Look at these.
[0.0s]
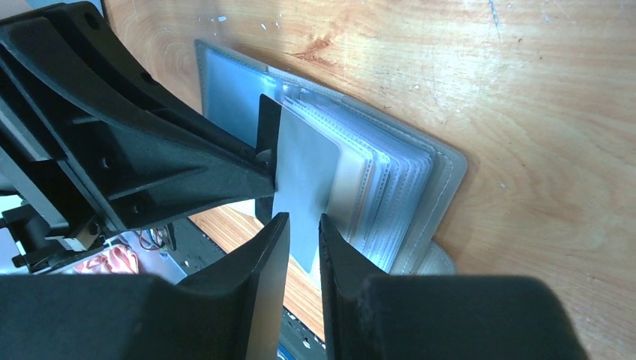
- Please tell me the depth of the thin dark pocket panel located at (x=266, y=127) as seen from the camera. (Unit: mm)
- 160 millimeters
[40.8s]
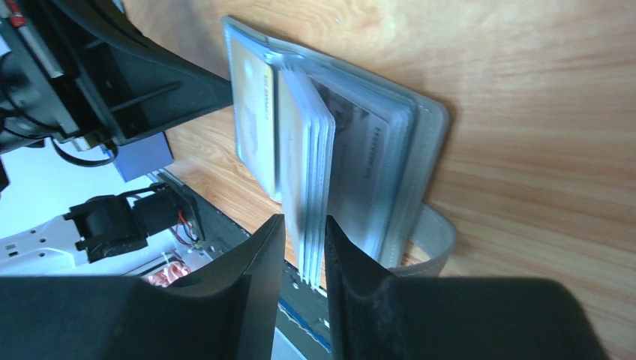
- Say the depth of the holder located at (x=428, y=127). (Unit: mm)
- 111 millimeters
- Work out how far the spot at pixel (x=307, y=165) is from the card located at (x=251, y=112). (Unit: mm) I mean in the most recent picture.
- 87 millimeters
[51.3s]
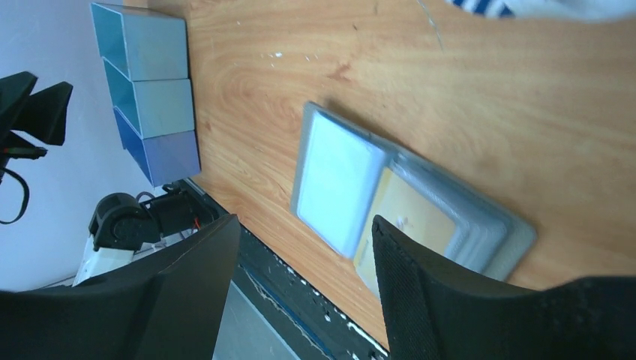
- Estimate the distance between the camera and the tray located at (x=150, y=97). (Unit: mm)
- 404 millimeters
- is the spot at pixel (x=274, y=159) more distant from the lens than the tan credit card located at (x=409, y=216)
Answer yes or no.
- Yes
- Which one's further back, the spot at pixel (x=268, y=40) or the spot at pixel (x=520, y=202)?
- The spot at pixel (x=268, y=40)
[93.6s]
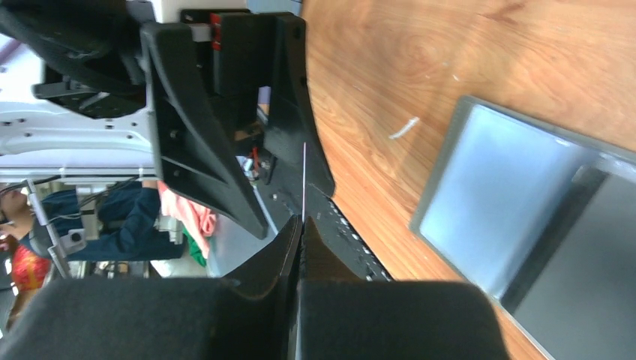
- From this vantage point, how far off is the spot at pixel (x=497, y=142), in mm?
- 178 millimeters
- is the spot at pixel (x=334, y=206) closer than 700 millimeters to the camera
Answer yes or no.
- Yes
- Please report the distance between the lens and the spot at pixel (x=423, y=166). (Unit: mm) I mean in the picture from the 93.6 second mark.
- 241 millimeters
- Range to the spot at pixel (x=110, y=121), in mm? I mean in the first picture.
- 134 millimeters
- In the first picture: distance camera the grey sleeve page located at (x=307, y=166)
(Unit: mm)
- 146 millimeters
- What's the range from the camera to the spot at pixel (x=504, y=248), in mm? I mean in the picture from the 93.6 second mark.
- 174 millimeters
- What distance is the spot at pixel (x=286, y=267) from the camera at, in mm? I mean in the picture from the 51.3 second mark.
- 357 millimeters
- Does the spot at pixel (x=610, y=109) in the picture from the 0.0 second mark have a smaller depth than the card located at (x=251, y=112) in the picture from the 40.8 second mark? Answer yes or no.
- Yes
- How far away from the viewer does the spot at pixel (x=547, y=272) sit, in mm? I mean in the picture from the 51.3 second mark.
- 147 millimeters
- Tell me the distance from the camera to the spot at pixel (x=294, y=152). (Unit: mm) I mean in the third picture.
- 285 millimeters
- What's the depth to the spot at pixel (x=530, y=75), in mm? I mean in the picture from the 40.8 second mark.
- 85 millimeters
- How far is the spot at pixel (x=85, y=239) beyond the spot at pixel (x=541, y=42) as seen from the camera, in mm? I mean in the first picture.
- 68 millimeters
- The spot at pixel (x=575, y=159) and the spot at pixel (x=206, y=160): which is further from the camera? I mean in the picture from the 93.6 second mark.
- The spot at pixel (x=206, y=160)
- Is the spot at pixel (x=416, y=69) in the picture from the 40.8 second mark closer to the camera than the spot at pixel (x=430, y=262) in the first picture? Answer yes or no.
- Yes
